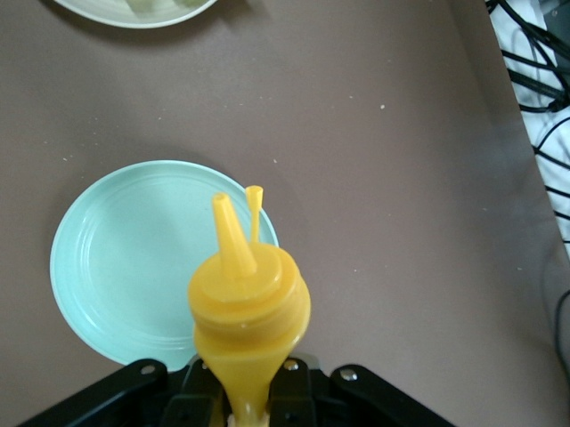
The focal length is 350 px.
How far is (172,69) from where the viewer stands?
0.308 metres

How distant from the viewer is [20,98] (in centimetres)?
28.7

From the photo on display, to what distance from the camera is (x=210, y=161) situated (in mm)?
328

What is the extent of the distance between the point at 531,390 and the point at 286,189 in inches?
17.46

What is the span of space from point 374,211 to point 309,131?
11.1cm

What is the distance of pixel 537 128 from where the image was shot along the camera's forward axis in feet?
1.315

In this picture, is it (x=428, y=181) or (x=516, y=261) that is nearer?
(x=428, y=181)

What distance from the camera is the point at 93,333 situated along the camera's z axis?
0.310 metres

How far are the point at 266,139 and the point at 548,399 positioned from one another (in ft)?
1.723

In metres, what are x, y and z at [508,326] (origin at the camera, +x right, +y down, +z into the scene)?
(0.284, 0.144, 0.439)

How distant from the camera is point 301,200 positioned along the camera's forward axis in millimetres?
354

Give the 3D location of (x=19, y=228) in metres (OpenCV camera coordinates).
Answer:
(-0.237, 0.012, 0.302)

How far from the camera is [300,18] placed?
32.5 centimetres

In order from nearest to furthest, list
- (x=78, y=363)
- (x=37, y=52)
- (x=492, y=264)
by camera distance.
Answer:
(x=37, y=52), (x=78, y=363), (x=492, y=264)

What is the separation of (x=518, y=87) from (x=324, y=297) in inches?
12.72

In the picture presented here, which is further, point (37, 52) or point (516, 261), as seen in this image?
point (516, 261)

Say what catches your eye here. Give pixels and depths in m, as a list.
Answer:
- yellow squeeze bottle (248, 311): 0.106 m

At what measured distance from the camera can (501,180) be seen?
1.317 feet
